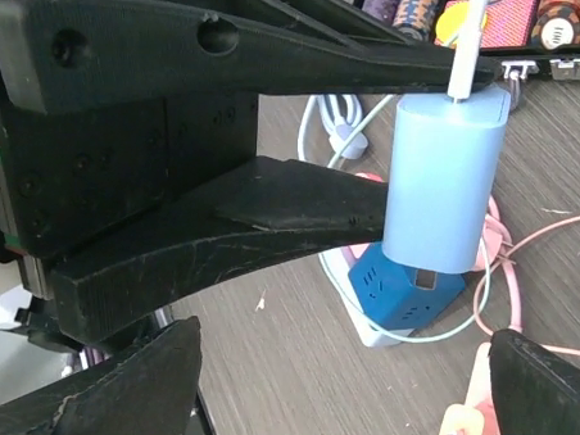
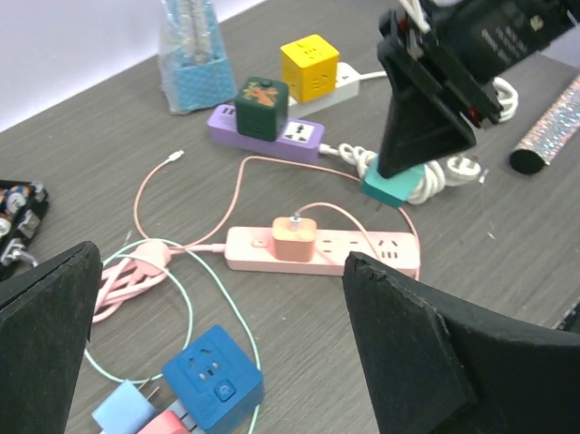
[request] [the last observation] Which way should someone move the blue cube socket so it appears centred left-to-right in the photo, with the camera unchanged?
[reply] left
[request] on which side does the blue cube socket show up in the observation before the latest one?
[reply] right
